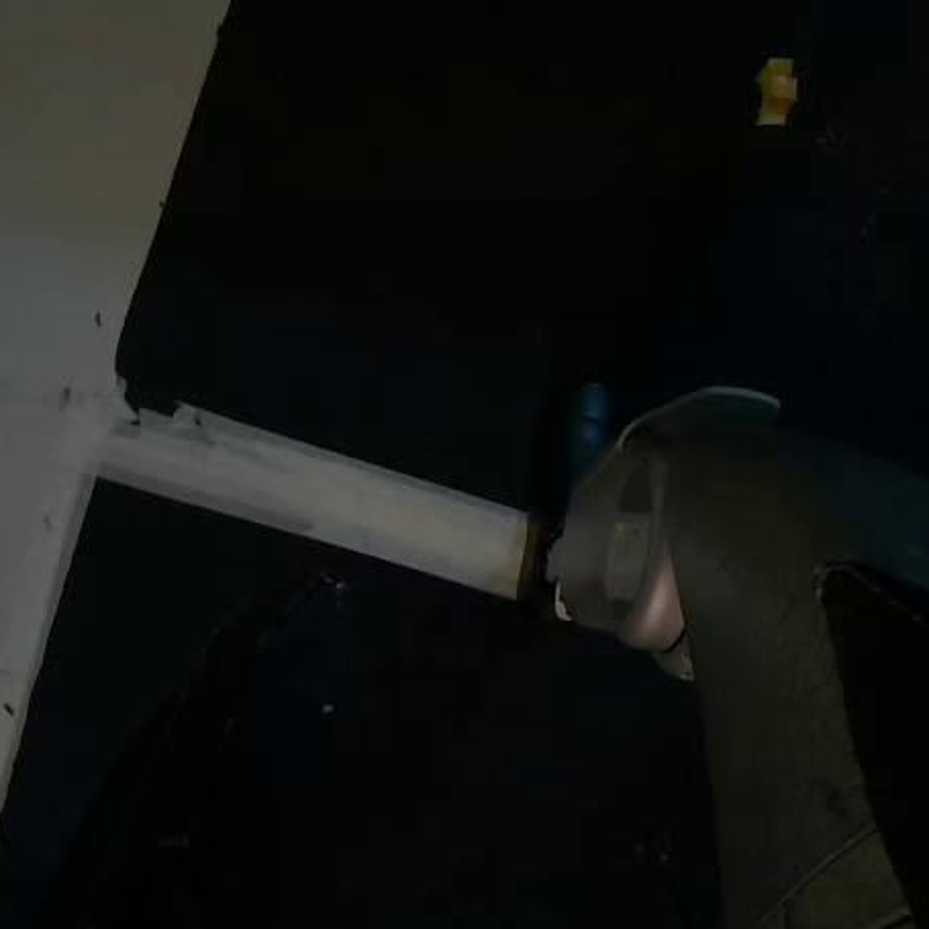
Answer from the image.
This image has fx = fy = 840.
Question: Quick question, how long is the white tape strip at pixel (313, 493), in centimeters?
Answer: 32.9

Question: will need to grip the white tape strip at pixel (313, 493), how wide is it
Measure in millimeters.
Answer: 69

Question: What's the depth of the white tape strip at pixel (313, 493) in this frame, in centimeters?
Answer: 63.4

